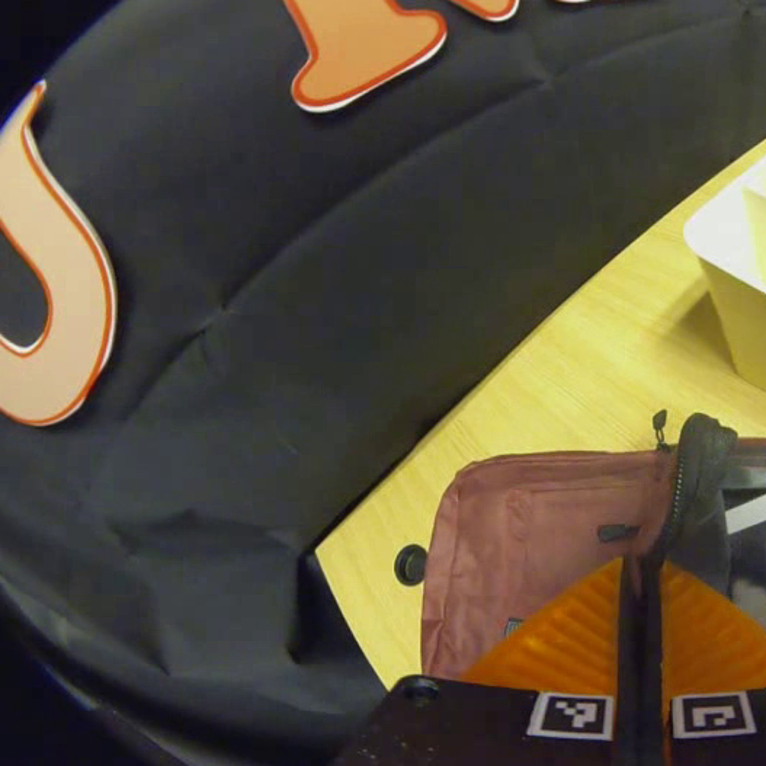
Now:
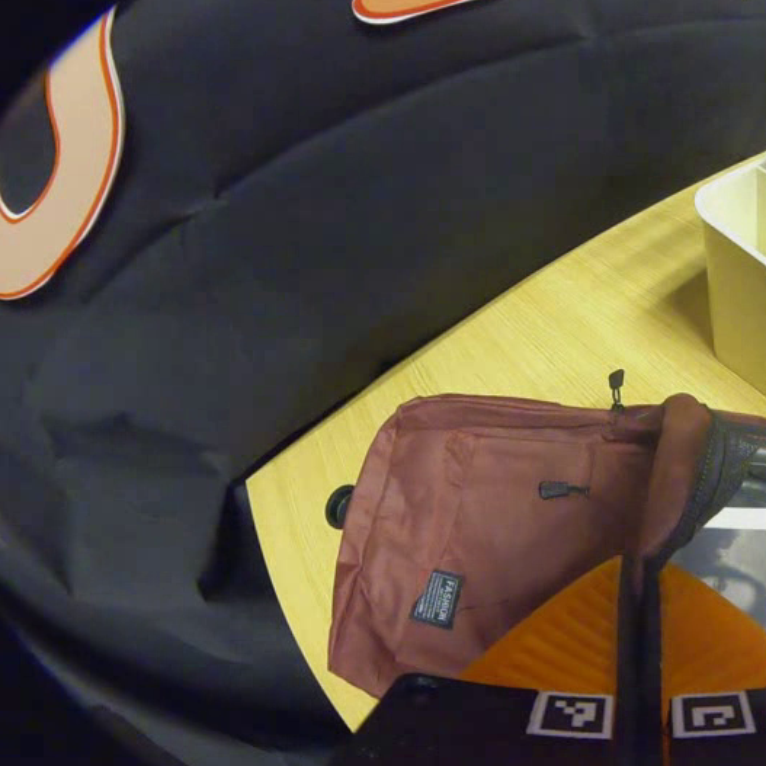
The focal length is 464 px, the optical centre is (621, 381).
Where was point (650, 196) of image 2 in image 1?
[647, 219]
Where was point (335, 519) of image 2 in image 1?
[405, 577]
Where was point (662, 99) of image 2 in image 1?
[634, 124]
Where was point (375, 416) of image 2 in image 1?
[428, 479]
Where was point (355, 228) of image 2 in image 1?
[366, 310]
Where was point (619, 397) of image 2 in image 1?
[662, 436]
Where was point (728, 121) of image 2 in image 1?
[706, 130]
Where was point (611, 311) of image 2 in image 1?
[629, 344]
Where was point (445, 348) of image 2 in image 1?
[478, 403]
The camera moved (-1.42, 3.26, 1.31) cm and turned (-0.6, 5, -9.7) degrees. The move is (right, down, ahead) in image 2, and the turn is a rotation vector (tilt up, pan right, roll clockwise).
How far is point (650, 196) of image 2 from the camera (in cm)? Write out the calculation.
In image 1: (647, 219)
Lens distortion: too large to triangulate
Depth ~ 58.2 cm
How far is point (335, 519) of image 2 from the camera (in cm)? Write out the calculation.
In image 1: (405, 577)
Lens distortion: too large to triangulate
Depth ~ 40.4 cm
